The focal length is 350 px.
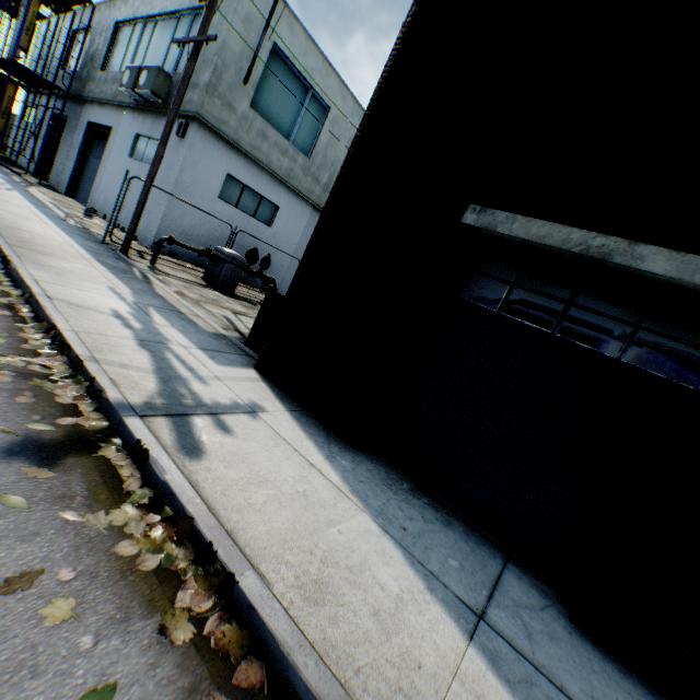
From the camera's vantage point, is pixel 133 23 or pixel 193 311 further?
pixel 133 23

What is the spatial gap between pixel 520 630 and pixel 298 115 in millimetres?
17528

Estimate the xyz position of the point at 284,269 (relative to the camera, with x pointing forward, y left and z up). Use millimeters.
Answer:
(17922, 3332, 4116)

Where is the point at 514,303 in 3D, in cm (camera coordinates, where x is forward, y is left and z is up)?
(414, -195, 55)

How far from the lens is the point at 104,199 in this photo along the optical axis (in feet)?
51.5

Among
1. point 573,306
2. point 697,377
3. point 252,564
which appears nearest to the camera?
point 252,564

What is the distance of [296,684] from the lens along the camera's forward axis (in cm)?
174

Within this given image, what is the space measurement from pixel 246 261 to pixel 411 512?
11503 mm

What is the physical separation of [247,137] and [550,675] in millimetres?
16149

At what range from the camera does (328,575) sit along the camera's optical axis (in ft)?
7.76

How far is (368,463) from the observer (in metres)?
4.30

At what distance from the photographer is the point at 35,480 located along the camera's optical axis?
229 centimetres

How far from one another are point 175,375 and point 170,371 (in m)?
0.11

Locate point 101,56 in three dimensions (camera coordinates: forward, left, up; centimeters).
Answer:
(1777, 1263, 1491)

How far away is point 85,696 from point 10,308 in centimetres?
469

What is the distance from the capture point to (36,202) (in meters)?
11.8

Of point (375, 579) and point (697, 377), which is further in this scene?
point (697, 377)

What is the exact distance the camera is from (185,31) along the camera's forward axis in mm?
13500

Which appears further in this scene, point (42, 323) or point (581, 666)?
point (42, 323)

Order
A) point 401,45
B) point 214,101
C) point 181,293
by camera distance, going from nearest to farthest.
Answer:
1. point 401,45
2. point 181,293
3. point 214,101

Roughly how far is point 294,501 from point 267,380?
279 centimetres

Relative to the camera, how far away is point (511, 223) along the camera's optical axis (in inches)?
148

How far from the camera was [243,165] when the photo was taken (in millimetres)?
14023
